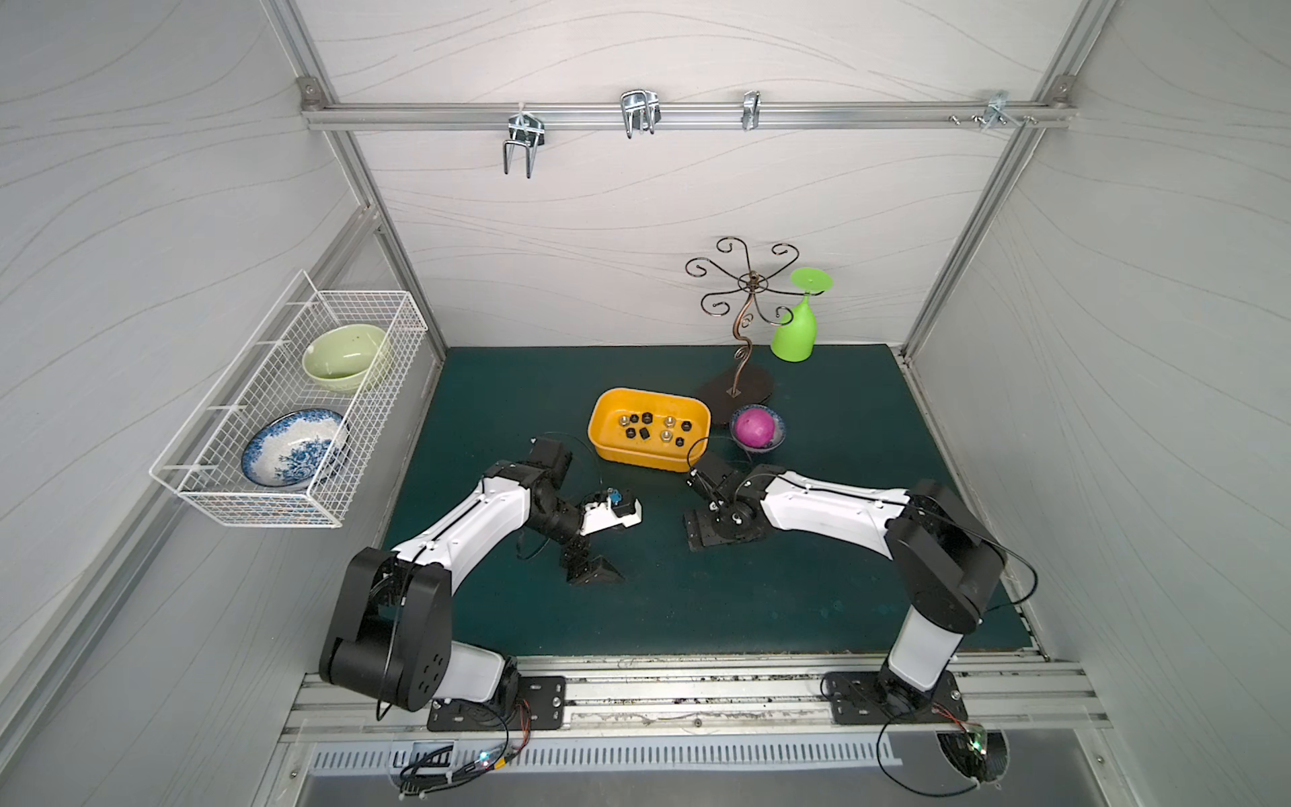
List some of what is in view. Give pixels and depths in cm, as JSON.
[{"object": "green plastic goblet", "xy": [792, 341], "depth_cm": 95.7}, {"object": "white wire basket", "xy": [280, 439], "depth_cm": 64.4}, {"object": "green ceramic bowl", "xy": [339, 360], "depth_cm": 72.7}, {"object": "aluminium base rail", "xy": [610, 698], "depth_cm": 76.4}, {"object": "brown metal cup stand", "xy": [754, 285], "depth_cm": 90.4}, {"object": "metal hook", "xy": [996, 113], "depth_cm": 78.4}]
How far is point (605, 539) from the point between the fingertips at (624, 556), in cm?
9.9
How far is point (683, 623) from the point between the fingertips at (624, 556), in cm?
15.6
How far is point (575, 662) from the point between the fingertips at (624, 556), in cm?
19.4
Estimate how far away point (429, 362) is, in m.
1.234
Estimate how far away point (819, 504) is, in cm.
57.7
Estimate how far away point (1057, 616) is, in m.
0.843
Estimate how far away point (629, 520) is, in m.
0.724
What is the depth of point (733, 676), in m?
0.786
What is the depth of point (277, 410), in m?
0.691
